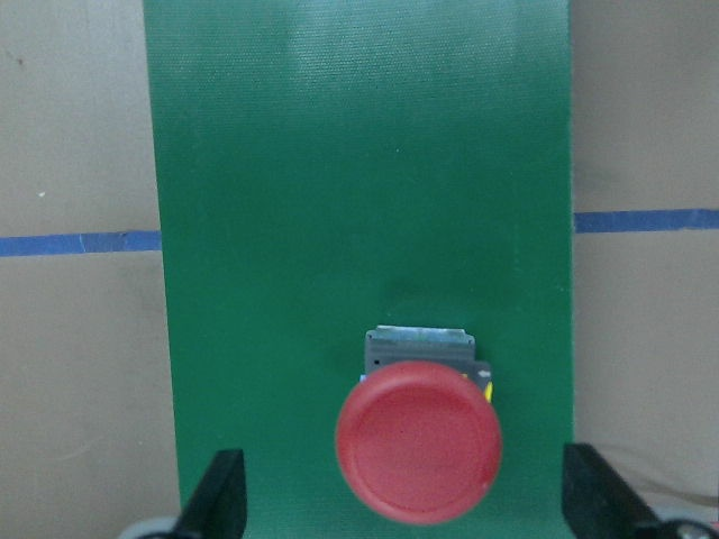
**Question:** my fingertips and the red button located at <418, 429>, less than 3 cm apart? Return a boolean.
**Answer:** True

